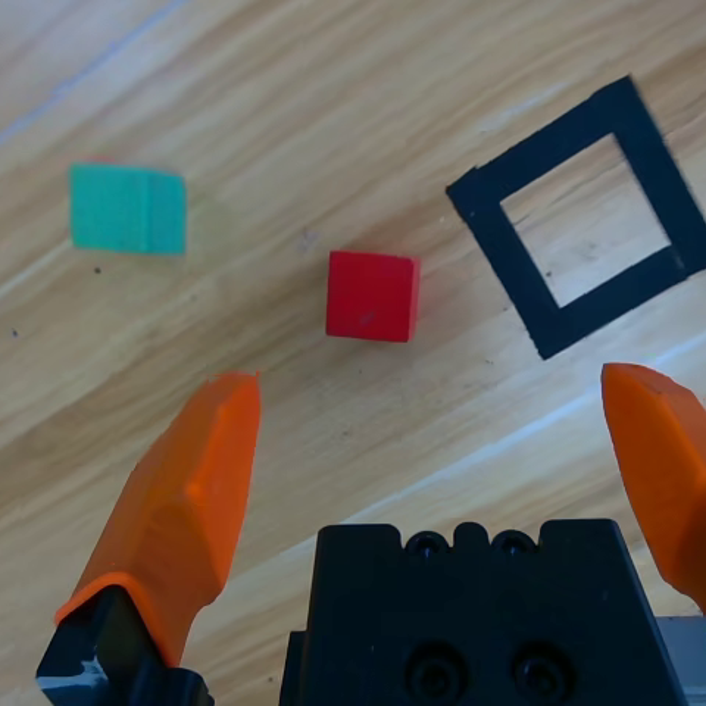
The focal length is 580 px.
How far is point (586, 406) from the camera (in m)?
0.307
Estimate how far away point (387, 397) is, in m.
0.319
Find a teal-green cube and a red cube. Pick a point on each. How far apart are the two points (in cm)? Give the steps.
Teal-green cube: pixel (128, 208), depth ≈ 27.6 cm
Red cube: pixel (369, 293), depth ≈ 26.9 cm
Offset across the image ≈ 12.3 cm
Depth offset = 27.6 - 26.9 = 0.7 cm
Distance = sqrt(offset across the image^2 + depth offset^2) = sqrt(12.3^2 + 0.7^2) = 12.3 cm
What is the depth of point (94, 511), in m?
0.354
